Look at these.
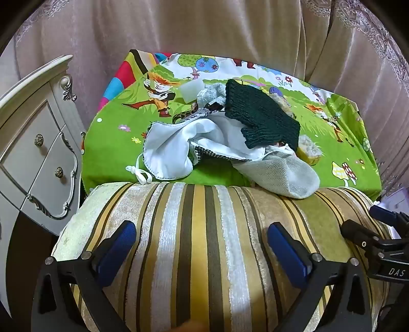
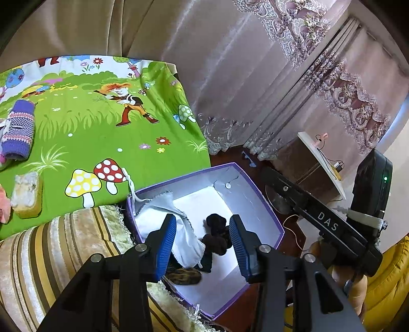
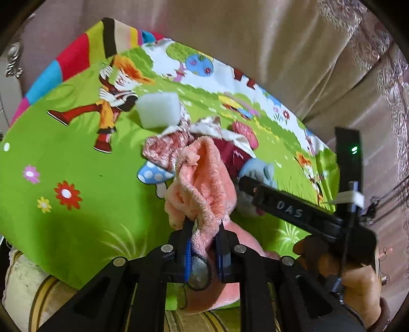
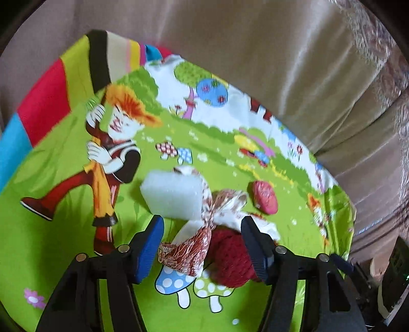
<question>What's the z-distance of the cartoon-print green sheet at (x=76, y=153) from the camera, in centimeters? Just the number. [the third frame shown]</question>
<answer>14.8</answer>
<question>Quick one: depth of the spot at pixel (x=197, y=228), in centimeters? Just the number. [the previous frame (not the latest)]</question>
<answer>9.6</answer>
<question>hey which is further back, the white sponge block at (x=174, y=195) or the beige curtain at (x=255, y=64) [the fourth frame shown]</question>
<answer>beige curtain</answer>
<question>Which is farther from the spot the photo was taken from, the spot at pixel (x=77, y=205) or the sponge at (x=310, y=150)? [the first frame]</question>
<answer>spot at pixel (x=77, y=205)</answer>
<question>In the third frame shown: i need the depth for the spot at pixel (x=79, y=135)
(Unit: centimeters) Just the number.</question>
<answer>16.0</answer>
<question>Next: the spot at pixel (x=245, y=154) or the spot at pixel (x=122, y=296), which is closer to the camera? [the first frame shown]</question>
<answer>spot at pixel (x=122, y=296)</answer>
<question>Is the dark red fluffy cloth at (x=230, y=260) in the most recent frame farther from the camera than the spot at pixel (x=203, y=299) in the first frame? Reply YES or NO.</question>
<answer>YES</answer>
